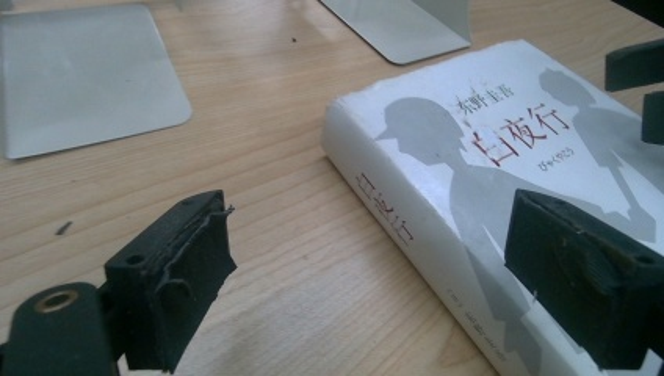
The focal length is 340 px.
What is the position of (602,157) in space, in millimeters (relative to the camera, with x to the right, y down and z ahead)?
(129, -15, 161)

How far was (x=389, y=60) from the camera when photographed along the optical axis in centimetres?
25.2

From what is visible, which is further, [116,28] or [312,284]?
[116,28]

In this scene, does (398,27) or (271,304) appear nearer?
(271,304)

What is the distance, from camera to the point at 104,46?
0.707 feet

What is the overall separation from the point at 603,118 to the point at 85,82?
0.288 meters

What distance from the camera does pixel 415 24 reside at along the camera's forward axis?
0.289 m

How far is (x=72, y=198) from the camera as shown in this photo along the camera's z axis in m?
0.154

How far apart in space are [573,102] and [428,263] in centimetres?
12.8

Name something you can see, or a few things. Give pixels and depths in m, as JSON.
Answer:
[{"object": "book", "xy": [470, 165], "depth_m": 0.146}]

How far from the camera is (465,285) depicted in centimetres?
12.9

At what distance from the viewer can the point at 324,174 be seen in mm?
183

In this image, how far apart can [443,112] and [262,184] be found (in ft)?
0.316

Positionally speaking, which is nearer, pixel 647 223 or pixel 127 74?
pixel 647 223

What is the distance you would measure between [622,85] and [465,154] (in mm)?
149

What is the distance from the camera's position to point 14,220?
0.472ft

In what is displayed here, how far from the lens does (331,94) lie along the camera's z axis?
0.728 feet

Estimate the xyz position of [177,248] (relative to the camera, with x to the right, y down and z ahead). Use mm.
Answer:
(-32, 12, 70)
